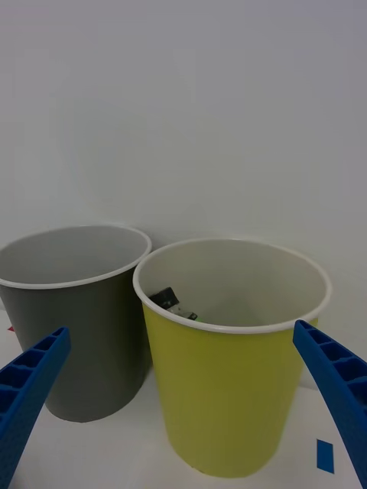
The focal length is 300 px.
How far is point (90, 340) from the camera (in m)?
0.350
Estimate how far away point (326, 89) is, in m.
0.315
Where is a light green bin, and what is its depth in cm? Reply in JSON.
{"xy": [226, 397], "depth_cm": 28.1}
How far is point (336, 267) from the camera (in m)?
0.382
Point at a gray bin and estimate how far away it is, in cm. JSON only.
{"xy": [85, 360], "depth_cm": 36.1}
